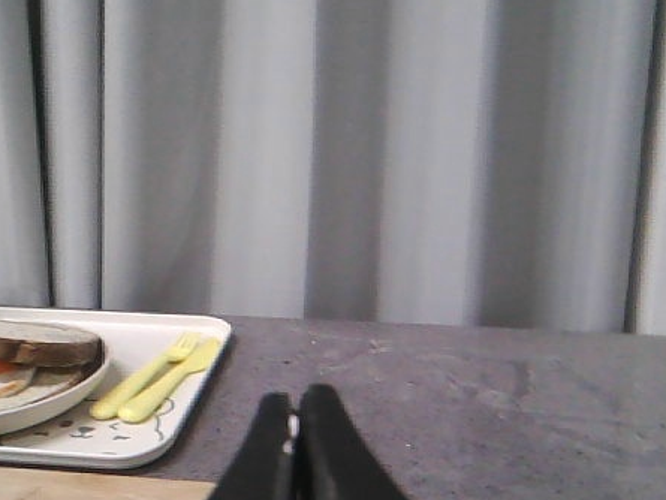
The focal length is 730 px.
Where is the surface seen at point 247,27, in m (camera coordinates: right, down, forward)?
(-0.086, -0.225, 0.737)

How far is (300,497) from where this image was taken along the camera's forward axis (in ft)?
0.298

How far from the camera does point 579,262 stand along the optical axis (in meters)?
0.781

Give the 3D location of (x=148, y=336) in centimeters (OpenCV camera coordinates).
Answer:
(-17.3, 8.1, 68.1)

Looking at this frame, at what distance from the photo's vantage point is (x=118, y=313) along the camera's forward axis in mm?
706

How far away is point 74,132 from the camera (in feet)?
2.467

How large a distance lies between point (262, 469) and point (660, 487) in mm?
462

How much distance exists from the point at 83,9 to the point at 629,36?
0.534 metres

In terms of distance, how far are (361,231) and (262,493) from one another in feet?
2.331

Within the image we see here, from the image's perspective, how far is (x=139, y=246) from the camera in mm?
795

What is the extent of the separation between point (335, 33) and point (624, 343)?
412 mm

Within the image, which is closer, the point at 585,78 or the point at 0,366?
the point at 0,366

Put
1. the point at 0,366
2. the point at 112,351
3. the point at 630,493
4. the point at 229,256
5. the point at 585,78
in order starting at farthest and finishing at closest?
the point at 229,256
the point at 585,78
the point at 112,351
the point at 0,366
the point at 630,493

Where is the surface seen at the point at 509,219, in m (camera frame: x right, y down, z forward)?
(0.185, -0.032, 0.778)

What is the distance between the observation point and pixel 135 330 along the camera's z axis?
2.287 ft

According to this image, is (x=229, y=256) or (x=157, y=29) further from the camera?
(x=229, y=256)

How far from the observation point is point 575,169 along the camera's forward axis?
759 millimetres

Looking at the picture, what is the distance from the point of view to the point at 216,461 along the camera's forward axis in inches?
18.75

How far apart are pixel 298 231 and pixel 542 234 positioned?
25.6 cm

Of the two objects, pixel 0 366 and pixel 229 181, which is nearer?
pixel 0 366

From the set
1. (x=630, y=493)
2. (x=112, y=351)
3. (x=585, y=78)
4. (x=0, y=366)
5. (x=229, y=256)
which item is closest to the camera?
(x=630, y=493)

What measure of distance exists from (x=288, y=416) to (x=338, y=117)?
0.678 m

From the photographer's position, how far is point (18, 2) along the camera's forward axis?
732mm
